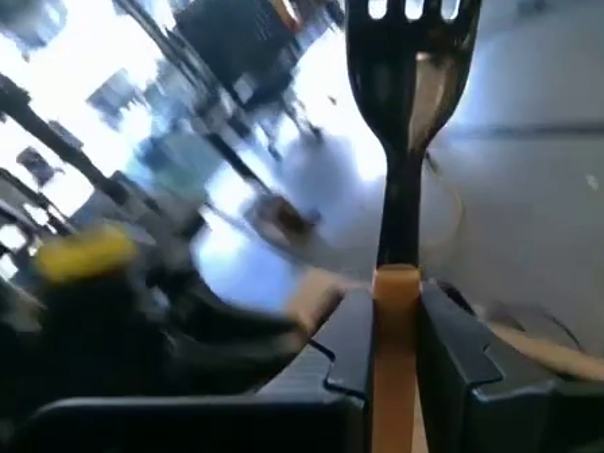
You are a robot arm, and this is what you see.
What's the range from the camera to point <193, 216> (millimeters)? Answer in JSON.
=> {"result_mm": 899}
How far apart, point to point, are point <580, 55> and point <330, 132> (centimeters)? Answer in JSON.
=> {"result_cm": 162.2}
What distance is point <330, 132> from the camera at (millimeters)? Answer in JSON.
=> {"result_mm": 3145}
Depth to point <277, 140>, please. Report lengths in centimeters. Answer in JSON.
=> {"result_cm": 338.5}
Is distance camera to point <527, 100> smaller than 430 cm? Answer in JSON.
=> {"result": true}
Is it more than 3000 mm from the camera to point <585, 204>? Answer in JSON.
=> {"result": false}
